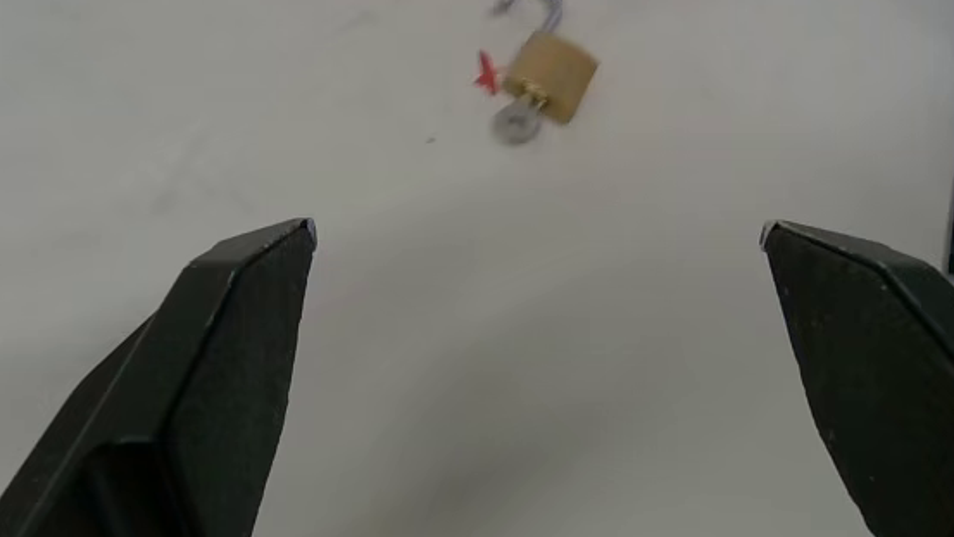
**Give me the width of the small silver key, please. [meters] Format: JSON**
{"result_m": 0.014}

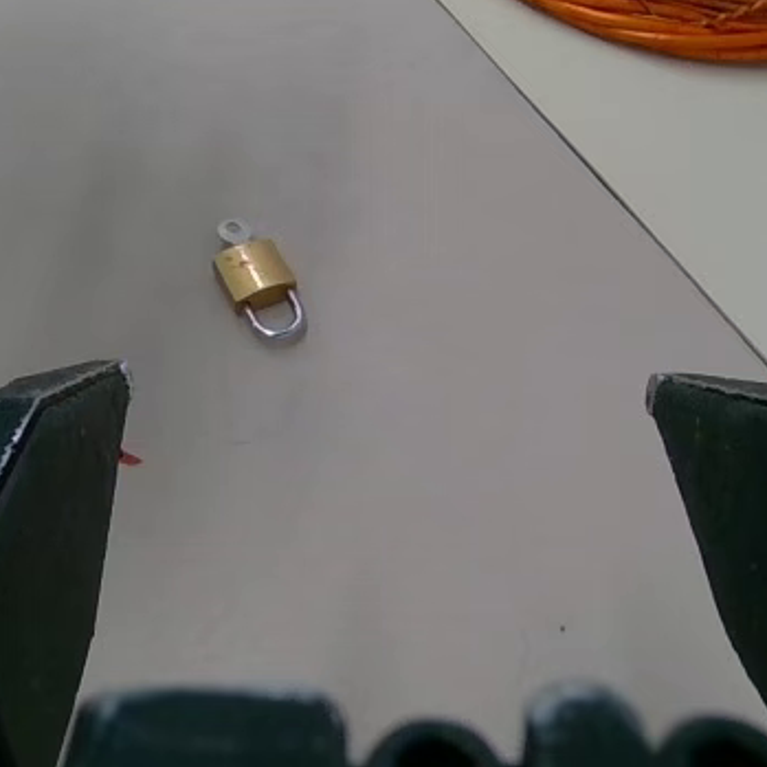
**Give me the width of the brass padlock, please. [meters] Format: JSON**
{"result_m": 0.022}

